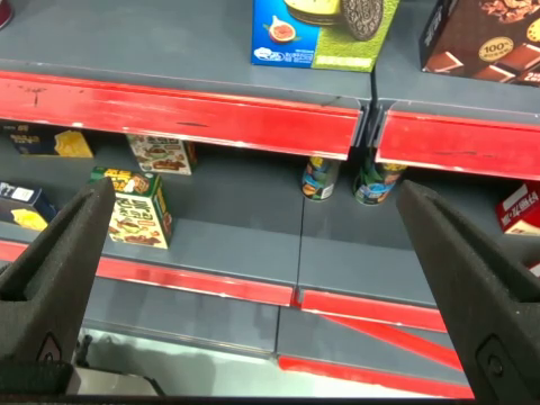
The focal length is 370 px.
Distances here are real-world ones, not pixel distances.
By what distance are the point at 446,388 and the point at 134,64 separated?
96.9 cm

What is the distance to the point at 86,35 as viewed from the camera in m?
0.29

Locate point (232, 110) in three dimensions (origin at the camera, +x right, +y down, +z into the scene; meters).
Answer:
(-0.028, -0.065, 0.258)

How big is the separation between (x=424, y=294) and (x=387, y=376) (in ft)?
1.27

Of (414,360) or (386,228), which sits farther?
(414,360)

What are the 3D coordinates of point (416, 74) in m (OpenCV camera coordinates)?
(0.102, -0.090, 0.271)

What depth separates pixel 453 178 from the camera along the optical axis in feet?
2.39

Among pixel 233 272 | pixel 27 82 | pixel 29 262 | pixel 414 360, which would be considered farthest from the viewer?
pixel 414 360

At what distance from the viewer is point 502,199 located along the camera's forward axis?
2.302 feet

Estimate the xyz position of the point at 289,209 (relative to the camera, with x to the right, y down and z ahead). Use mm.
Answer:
(32, 14, 674)

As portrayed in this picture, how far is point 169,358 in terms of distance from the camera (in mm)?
962

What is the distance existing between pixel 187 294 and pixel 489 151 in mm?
829

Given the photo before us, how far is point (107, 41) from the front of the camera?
0.29 metres

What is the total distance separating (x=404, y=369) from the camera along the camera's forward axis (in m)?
0.89

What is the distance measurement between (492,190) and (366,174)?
25.4 cm

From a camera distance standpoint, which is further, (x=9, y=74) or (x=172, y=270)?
(x=172, y=270)

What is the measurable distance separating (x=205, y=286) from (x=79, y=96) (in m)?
0.43

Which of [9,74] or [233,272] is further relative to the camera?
[233,272]

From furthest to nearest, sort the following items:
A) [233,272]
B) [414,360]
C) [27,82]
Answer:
[414,360], [233,272], [27,82]

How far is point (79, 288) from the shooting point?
8.9 cm

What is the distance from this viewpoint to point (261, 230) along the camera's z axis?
650 millimetres

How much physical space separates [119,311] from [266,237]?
529 mm

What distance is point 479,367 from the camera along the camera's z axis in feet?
0.30
